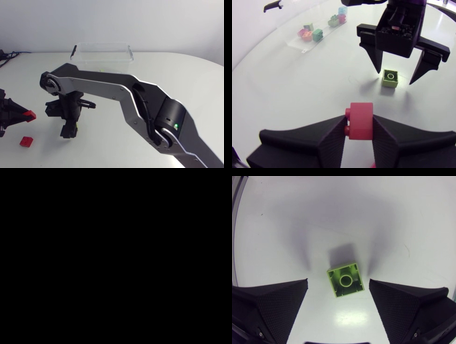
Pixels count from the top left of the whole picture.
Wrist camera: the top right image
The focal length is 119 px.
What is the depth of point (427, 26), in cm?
43.2
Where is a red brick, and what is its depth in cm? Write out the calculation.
Pixel: (361, 118)
Opposite edges: (358, 102), (358, 140)
Span in the image = 140 - 102 = 38 px
Physical span ~ 3.2 cm
Depth = focal length * physical span / span in the image = 119 * 3.2 / 38 = 10.0 cm
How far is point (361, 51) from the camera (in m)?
0.321
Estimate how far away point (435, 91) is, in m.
0.239
